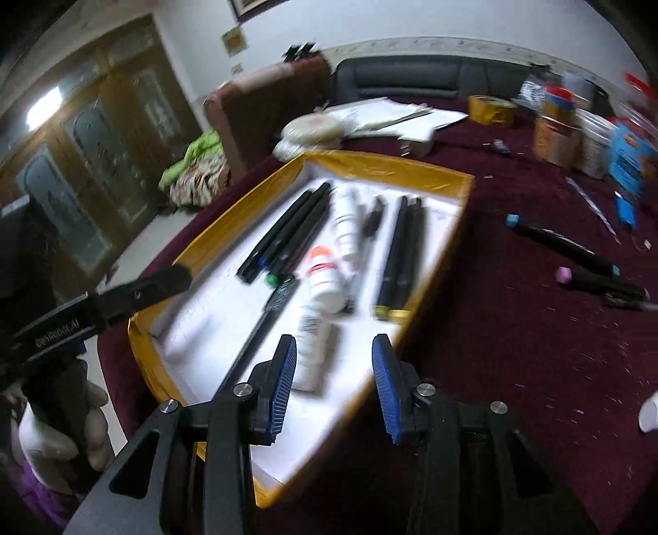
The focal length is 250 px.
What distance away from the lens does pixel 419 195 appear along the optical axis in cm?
25.4

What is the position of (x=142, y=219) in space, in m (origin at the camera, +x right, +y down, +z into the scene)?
(-2.182, -0.691, 2.291)

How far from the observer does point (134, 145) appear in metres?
1.885

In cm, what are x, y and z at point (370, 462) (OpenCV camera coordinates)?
(2.4, 11.1, 12.3)

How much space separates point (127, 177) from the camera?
1.969 m

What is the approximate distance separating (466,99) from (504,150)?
105.4 cm

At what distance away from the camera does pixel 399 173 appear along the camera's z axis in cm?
25.9

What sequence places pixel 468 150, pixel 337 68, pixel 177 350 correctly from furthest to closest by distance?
pixel 337 68 > pixel 468 150 > pixel 177 350

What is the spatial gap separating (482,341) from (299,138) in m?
0.384

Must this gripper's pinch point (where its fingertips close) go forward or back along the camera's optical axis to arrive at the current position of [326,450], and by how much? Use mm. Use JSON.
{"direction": "back", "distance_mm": 20}

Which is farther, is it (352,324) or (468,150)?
(468,150)

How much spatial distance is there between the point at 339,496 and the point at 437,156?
15.76 inches

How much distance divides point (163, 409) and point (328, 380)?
4.62 inches

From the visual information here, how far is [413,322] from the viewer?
0.148 meters

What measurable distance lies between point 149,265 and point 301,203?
0.258m

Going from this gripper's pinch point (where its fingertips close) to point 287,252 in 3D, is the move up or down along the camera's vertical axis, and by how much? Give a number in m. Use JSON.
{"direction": "up", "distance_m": 0.062}

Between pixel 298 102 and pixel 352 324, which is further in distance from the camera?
pixel 298 102

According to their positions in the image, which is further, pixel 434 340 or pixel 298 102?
pixel 298 102

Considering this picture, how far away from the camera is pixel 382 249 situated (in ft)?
0.727

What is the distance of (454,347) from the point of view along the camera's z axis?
6.11 inches

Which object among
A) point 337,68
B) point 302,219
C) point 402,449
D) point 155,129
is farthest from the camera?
point 155,129

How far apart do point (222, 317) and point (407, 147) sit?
33.4 centimetres

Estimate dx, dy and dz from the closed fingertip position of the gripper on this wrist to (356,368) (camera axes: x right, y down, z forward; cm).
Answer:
(1.7, 2.3, 3.4)

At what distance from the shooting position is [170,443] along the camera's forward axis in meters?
0.049

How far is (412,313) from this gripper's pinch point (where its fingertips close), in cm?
4.9

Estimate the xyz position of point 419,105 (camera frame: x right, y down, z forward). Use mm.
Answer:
(212, -414, 472)

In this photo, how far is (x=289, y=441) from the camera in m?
0.140
